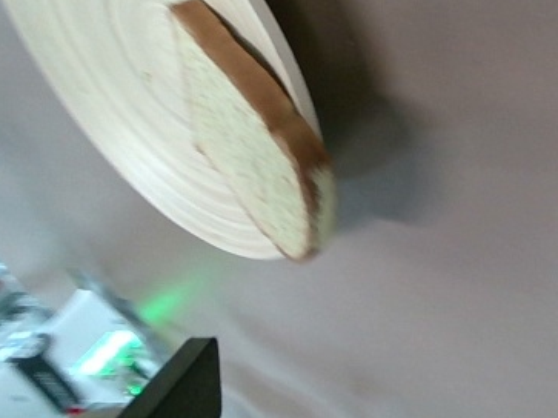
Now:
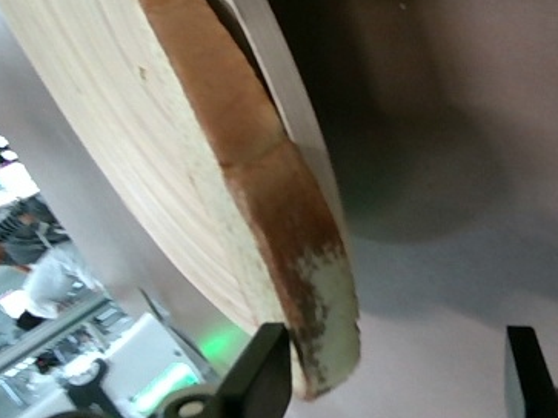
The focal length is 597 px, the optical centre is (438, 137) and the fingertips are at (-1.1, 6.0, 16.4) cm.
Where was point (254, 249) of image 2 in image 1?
[287, 170]
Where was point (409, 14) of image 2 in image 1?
[355, 48]
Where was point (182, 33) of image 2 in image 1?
[228, 58]
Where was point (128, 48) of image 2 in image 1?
[136, 59]
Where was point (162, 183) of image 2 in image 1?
[156, 156]
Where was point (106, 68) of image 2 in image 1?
[112, 74]
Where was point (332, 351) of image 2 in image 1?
[324, 223]
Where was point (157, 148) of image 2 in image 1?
[153, 130]
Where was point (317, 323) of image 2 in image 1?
[319, 205]
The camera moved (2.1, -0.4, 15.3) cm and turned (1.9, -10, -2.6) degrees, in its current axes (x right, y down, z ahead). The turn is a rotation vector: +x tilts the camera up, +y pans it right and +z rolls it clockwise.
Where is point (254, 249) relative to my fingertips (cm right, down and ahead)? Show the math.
Match in image 1: (287, 170)
Lens distortion: small
Corrected for the turn = (287, 170) rotated by (-1.9, 10, 2.6) degrees = (392, 184)
Disparity in x = 392 - 254 = 138 px
Pixels from centre = 392 - 438 = -46 px
Depth = (focal length * move right - pixels from centre * move ahead) / disparity = (597 * 2.1 - (-46) * 15.3) / 138 = (1253.7 - (-703.8)) / 138 = 1957.5 / 138 = 14.2 cm
Right of the camera = (x - centre x) * depth / focal length = (254 - 438) * 14.2 / 597 = -4.4 cm
Down from the camera = (y - centre y) * depth / focal length = (249 - 137) * 14.2 / 597 = 2.7 cm
From the fingertips = (right, down, depth) - fingertips = (-4.4, 2.7, 14.2) - (-1.1, 6.0, 16.4) = (-3.3, -3.3, -2.2) cm
Between the fingers? no
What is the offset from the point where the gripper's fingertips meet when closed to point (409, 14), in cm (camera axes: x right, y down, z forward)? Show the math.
Match in image 1: (355, 48)
Lens distortion: small
Corrected for the turn = (355, 48) rotated by (-1.9, 10, 2.6) degrees = (463, 68)
Disparity in x = 463 - 409 = 54 px
Pixels from centre = 463 - 438 = 25 px
Depth = (focal length * move right - pixels from centre * move ahead) / disparity = (597 * 2.1 - 25 * 15.3) / 54 = (1253.7 - 382.5) / 54 = 871.2 / 54 = 16.1 cm
Right of the camera = (x - centre x) * depth / focal length = (409 - 438) * 16.1 / 597 = -0.8 cm
Down from the camera = (y - centre y) * depth / focal length = (14 - 137) * 16.1 / 597 = -3.3 cm
From the fingertips = (right, down, depth) - fingertips = (-0.8, -3.3, 16.1) - (-1.1, 6.0, 16.4) = (0.3, -9.3, -0.3) cm
Between the fingers? no
